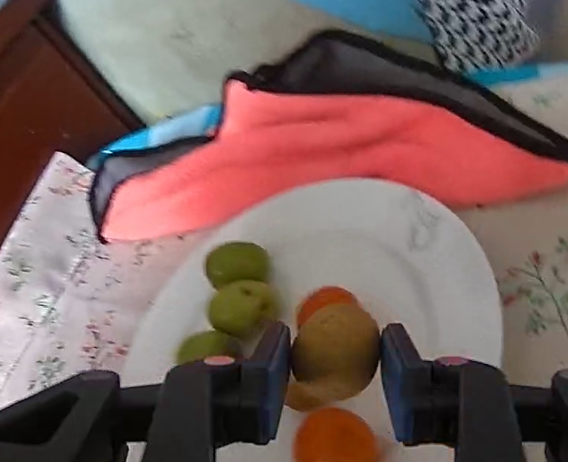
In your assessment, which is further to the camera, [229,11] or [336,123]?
[229,11]

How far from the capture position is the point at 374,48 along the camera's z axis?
350 mm

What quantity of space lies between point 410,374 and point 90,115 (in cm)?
48.5

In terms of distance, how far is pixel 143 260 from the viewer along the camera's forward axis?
1.262ft

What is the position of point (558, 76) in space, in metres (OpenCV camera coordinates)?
(0.155, -0.087, 0.283)

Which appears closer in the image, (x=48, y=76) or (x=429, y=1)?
(x=429, y=1)

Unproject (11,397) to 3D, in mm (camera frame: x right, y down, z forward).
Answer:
(-207, 126, 376)

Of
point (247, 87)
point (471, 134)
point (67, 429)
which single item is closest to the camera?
point (67, 429)

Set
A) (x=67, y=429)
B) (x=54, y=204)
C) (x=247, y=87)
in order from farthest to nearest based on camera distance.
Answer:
(x=54, y=204)
(x=247, y=87)
(x=67, y=429)

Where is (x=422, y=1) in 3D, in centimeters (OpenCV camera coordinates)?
(9.6, -16.0, 36.3)

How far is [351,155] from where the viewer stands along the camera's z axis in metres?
0.31

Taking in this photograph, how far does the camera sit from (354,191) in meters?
0.29

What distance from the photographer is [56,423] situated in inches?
3.18

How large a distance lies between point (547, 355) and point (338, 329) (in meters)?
0.12

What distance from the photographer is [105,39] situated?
474mm

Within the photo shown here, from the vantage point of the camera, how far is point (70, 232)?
0.45m

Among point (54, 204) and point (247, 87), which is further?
point (54, 204)

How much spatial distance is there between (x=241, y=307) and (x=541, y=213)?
149mm

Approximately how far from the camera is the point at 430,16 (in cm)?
37.2

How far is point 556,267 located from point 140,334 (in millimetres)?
226

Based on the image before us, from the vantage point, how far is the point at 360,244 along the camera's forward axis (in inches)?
10.97

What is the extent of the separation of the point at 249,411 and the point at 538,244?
185mm
